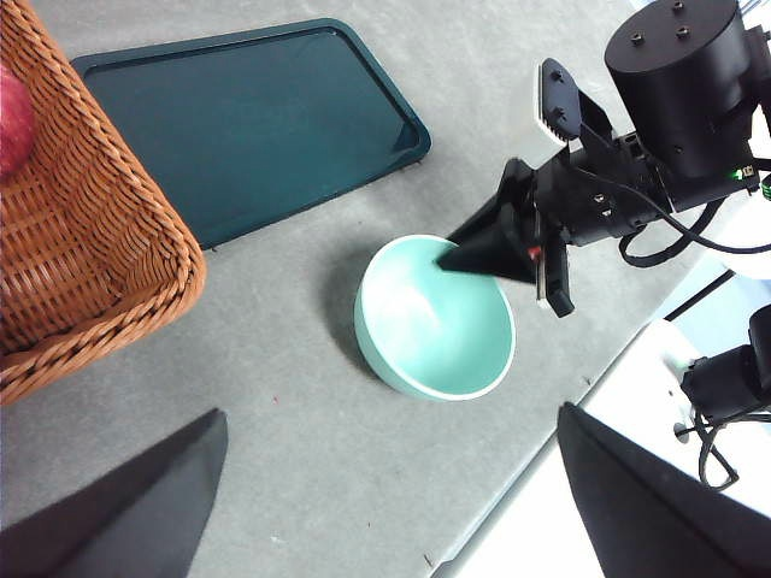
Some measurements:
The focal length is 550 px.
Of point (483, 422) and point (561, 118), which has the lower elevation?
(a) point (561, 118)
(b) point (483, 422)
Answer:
b
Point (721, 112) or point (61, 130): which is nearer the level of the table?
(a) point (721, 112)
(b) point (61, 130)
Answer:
b
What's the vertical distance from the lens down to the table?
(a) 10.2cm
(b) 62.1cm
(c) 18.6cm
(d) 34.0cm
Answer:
d
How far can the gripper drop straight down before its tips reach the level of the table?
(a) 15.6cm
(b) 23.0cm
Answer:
b
